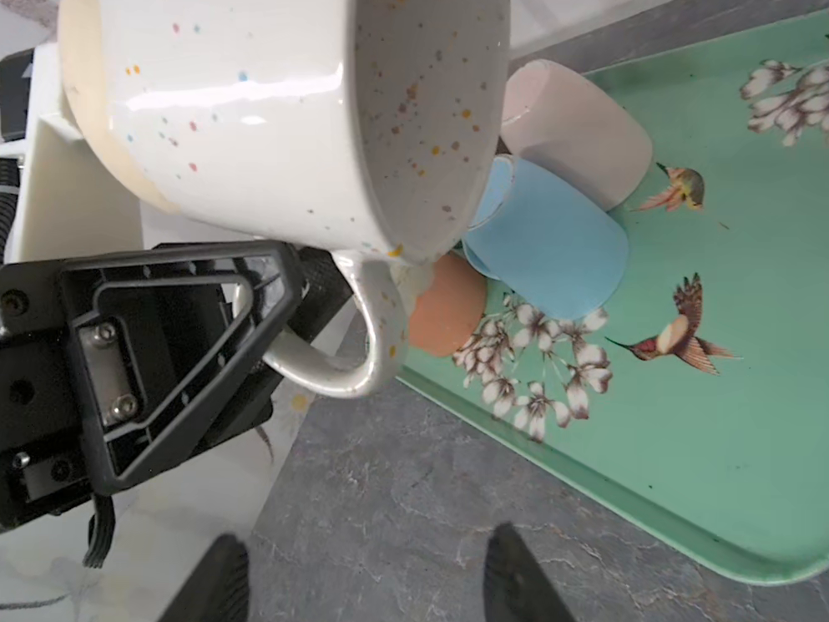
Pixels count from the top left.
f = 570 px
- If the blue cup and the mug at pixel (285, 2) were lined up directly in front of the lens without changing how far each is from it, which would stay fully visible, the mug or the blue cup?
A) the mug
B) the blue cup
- A
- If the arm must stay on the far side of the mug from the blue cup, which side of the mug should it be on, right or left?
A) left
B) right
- A
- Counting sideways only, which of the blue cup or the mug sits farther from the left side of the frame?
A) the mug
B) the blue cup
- B
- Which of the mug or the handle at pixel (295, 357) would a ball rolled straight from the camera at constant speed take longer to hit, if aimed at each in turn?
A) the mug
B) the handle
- B
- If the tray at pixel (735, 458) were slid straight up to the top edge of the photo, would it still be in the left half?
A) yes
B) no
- B
